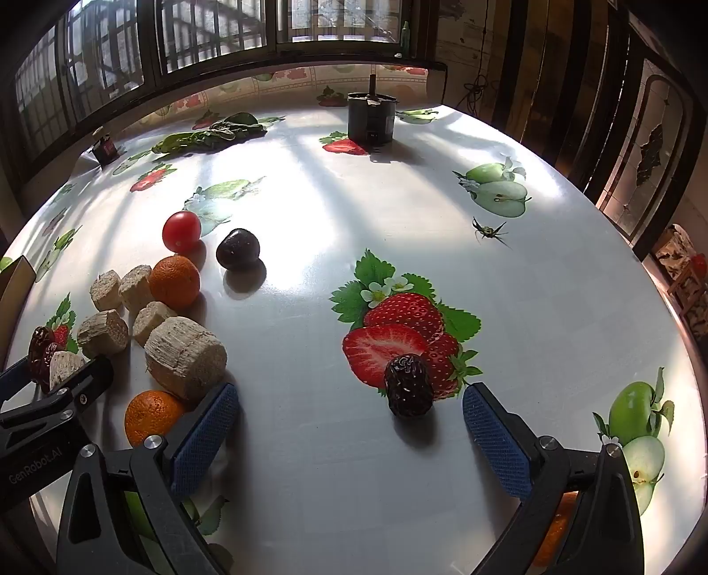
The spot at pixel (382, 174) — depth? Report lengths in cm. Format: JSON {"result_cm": 22.1}
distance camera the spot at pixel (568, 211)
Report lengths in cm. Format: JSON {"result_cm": 15.9}
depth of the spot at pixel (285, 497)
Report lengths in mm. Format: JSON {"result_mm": 82}
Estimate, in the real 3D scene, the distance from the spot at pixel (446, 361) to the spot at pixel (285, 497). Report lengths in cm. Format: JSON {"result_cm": 9.0}
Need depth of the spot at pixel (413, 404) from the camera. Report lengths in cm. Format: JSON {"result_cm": 9.3}
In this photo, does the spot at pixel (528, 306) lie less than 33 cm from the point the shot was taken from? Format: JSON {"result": true}
